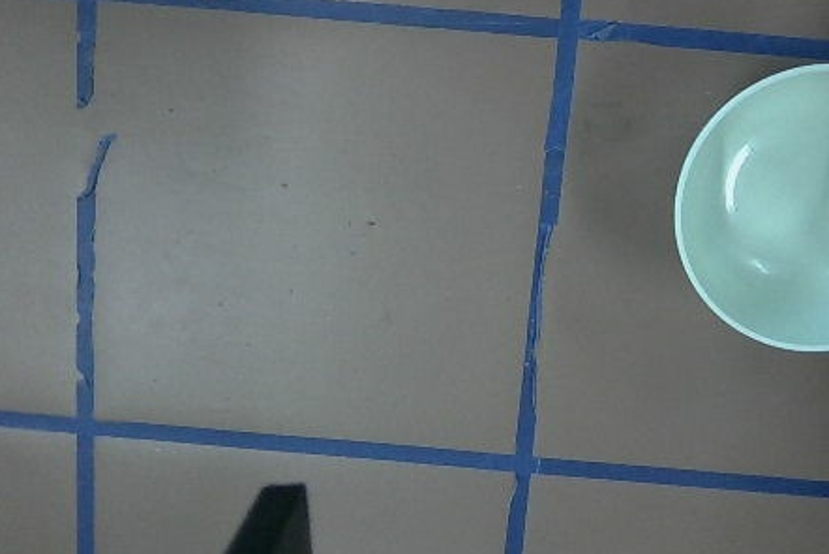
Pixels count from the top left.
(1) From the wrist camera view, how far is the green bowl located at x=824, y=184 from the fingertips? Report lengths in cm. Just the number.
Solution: 33.2
